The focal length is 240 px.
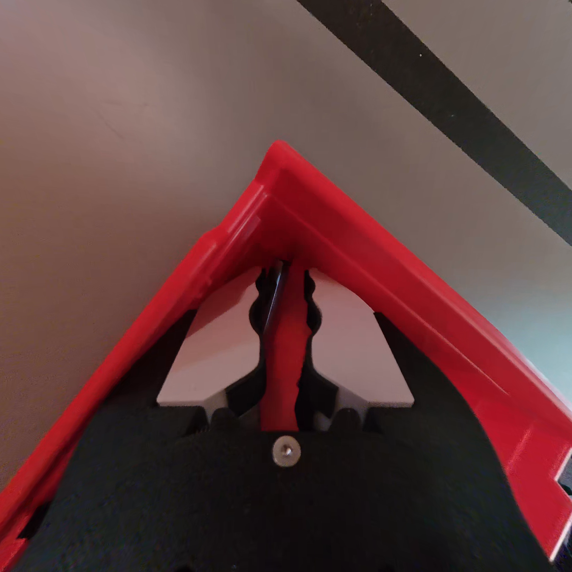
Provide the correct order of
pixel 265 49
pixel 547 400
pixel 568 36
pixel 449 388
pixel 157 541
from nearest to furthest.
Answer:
pixel 157 541, pixel 449 388, pixel 547 400, pixel 265 49, pixel 568 36

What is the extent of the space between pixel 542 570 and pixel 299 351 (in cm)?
14.2

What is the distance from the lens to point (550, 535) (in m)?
0.116

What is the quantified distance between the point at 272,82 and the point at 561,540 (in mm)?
303

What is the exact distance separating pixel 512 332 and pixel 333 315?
0.262 m

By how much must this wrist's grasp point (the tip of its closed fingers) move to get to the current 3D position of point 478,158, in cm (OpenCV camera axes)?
(17.5, -10.7, 7.2)

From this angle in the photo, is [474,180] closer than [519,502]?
No

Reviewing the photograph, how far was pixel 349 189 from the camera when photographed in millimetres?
188

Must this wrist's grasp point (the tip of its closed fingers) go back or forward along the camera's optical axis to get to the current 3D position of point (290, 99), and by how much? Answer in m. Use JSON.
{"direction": "forward", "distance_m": 0.027}

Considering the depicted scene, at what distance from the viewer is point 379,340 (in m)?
0.082

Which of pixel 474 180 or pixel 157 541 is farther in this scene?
pixel 474 180

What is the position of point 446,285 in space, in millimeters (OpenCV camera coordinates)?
(61, 0, 91)

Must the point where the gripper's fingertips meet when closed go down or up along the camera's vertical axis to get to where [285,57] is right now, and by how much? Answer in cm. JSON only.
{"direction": "up", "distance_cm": 15.2}

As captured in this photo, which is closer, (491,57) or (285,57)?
(285,57)

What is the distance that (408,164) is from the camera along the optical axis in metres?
0.199

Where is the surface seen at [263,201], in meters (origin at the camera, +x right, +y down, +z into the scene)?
(-0.009, -0.032, 0.090)

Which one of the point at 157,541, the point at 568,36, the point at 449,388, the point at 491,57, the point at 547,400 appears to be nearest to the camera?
the point at 157,541

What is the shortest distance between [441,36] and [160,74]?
0.226 meters

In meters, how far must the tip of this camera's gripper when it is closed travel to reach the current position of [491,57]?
0.274

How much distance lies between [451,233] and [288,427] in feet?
0.707

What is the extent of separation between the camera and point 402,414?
61 millimetres

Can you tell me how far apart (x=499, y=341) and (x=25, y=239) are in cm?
24.6

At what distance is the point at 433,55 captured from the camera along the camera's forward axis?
0.198 meters

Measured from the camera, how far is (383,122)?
0.191m

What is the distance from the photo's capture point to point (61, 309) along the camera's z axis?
14.5 centimetres

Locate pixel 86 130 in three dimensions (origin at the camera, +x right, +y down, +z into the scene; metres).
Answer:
(-0.118, -0.092, 0.142)

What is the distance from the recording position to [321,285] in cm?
11.0
